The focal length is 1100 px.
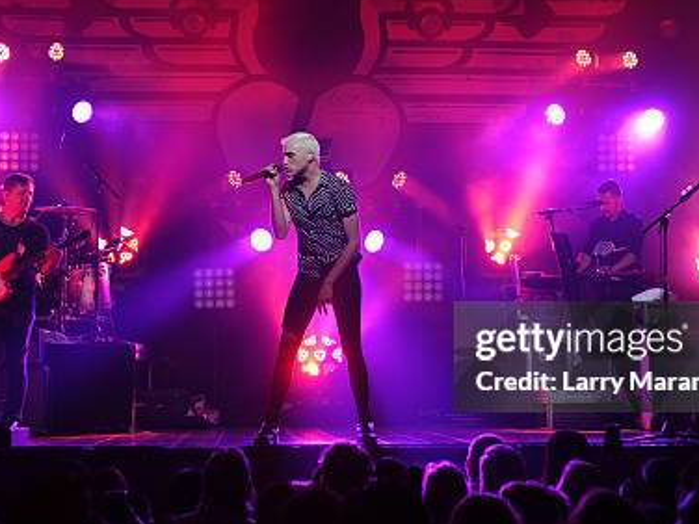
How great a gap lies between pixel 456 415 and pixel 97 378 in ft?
14.3

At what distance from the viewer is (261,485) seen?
7163mm

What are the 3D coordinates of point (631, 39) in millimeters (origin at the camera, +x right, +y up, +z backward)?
(3448, 2719, -13359)

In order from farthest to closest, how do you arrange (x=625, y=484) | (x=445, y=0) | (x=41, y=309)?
(x=445, y=0), (x=41, y=309), (x=625, y=484)

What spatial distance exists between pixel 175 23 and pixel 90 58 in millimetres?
2362

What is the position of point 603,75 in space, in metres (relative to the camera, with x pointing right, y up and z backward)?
(3.20, 2.36, -13.79)

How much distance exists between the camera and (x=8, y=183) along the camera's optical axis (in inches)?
366

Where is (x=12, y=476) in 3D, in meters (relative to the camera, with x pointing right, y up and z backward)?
(-2.18, -1.39, -7.14)

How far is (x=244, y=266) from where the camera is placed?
13.7 metres

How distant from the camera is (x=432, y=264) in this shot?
1433 cm

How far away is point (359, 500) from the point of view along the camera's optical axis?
11.4 ft

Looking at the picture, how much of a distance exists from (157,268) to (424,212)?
11.9 ft

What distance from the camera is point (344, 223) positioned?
7695mm

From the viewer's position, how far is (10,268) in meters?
9.21

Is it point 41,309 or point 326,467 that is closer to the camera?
point 326,467

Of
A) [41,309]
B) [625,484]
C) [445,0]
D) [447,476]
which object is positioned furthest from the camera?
[445,0]

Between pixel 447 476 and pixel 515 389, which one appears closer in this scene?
pixel 447 476

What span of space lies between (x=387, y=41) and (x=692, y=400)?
6.56 meters

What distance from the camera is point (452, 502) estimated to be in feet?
15.5

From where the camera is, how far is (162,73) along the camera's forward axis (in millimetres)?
15154

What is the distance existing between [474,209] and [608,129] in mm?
2132

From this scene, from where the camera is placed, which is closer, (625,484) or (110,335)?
(625,484)

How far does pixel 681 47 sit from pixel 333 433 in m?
6.64
